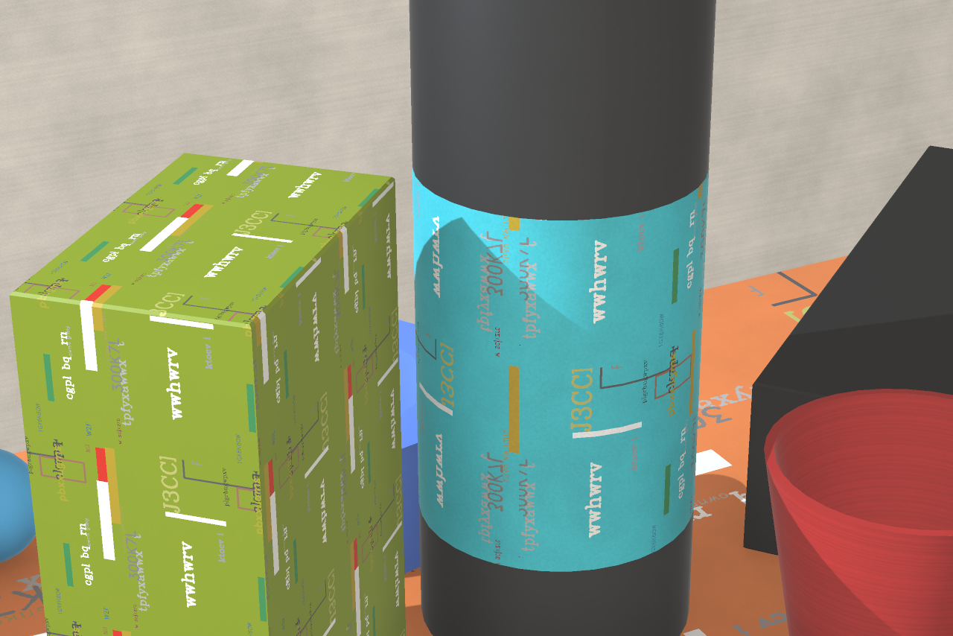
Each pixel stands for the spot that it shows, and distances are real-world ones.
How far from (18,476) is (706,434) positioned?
0.258 m

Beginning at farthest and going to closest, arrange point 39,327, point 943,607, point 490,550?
point 490,550
point 943,607
point 39,327

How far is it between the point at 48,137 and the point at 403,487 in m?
0.441

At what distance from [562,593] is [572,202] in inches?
5.05

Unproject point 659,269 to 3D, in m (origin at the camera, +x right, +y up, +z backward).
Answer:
(0.052, 0.014, -0.608)

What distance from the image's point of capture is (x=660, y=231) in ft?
1.977

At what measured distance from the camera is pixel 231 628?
54.6cm

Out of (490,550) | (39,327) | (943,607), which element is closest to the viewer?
(39,327)

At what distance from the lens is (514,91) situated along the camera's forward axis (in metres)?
0.577

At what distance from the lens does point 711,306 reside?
0.903 meters

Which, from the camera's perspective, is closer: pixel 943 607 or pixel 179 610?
pixel 179 610

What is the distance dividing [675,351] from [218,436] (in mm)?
162

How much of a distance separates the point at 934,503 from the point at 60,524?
27.9 cm

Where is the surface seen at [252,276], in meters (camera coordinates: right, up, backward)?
(-0.056, 0.010, -0.531)

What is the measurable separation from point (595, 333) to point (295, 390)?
10.6 cm

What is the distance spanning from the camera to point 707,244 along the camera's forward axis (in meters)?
1.298

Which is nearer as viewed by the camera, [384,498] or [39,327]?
[39,327]

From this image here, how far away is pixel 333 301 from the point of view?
557mm

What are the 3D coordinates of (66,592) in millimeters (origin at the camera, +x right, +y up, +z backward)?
(-108, -72, -559)

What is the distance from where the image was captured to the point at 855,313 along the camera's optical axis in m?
0.747

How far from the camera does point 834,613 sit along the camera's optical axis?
0.616 meters

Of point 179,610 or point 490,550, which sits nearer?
point 179,610

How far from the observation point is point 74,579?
1.824ft
